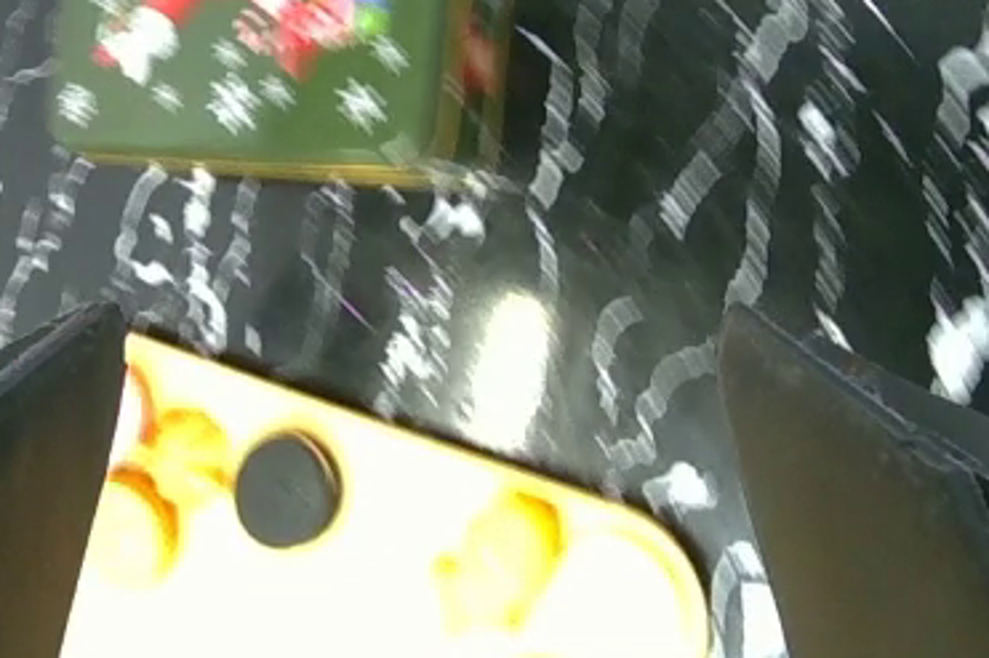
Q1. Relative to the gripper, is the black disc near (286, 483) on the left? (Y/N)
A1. Y

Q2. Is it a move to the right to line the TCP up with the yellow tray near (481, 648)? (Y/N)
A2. Y

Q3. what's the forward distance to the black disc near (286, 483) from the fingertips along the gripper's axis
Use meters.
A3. about 0.096 m

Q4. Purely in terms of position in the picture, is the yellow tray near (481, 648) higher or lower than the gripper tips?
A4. lower

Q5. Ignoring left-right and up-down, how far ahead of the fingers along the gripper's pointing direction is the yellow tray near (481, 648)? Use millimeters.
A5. about 37 mm

